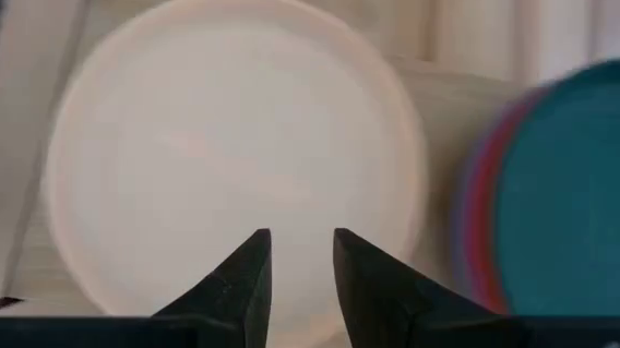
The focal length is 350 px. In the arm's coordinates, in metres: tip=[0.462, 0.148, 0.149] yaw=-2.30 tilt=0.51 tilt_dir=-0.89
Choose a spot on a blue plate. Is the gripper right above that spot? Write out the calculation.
Blue plate: pixel (560, 196)
Where the gripper would land: (270, 235)
Error right in the picture ≈ 0.153 m
Error up in the picture ≈ 0.022 m
Picture right, in the arm's axes = (cos(yaw), sin(yaw)) = (cos(-2.30), sin(-2.30)) = (-0.666, -0.746)
Picture up, in the arm's axes = (-sin(yaw), cos(yaw)) = (0.746, -0.666)
Move = error right * picture right + error up * picture up = 0.153 * (-0.666, -0.746) + 0.022 * (0.746, -0.666) = (-0.085, -0.129) m
Goal = tip + move = (0.462, 0.148) + (-0.085, -0.129) = (0.377, 0.019) m
Length of the move = sqrt((-0.085)^2 + (-0.129)^2) = 0.154 m
Lined up (within 0.02 m)? 0.154 >= 0.02, so no
